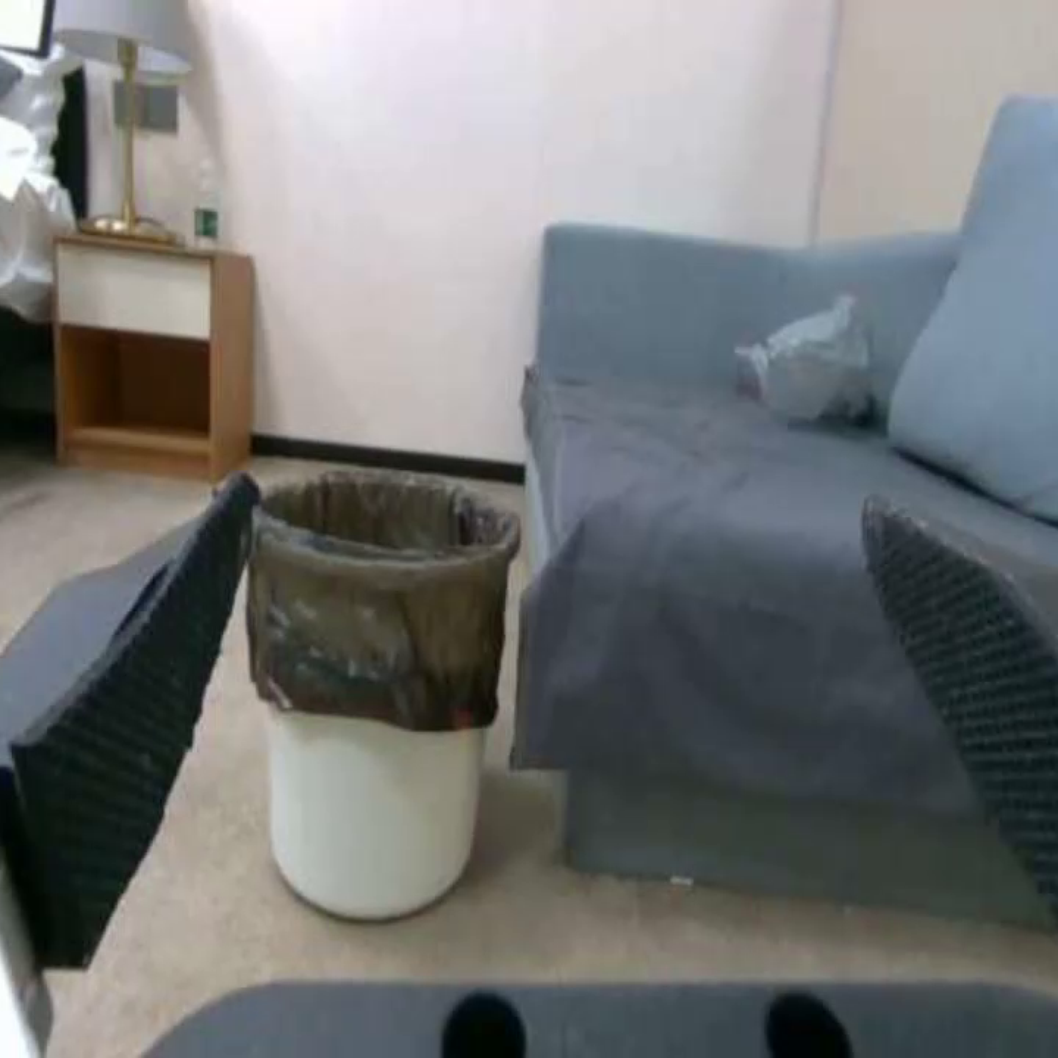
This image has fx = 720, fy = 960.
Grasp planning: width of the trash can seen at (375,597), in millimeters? 207 millimeters
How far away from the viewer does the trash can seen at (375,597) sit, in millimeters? 554 millimeters
